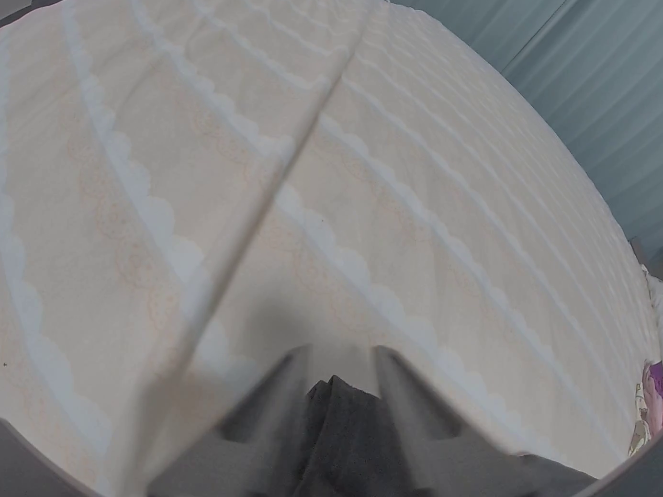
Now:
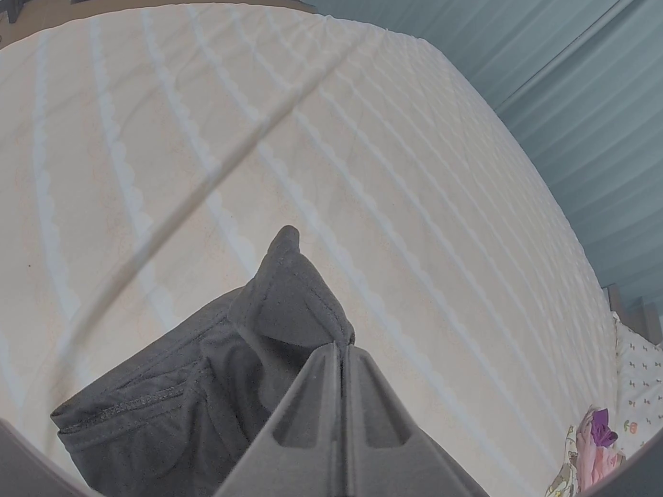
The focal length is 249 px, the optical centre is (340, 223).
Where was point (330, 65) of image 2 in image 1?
[356, 32]
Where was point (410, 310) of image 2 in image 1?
[528, 299]
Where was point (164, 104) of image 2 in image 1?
[176, 78]
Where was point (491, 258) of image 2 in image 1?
[561, 226]
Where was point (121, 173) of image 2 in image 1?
[127, 178]
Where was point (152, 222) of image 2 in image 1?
[199, 251]
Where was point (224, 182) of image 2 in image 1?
[294, 171]
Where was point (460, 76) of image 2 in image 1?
[464, 44]
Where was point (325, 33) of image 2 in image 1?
[336, 3]
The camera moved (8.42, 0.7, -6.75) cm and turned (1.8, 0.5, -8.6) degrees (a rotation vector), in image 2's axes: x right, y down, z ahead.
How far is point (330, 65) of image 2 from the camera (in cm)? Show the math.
Match in image 1: (356, 32)
Lens distortion: too large to triangulate
Depth by eye ≈ 40.3 cm
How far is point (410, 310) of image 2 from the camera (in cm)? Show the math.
Match in image 1: (528, 299)
Lens distortion: too large to triangulate
Depth by eye ≈ 25.8 cm
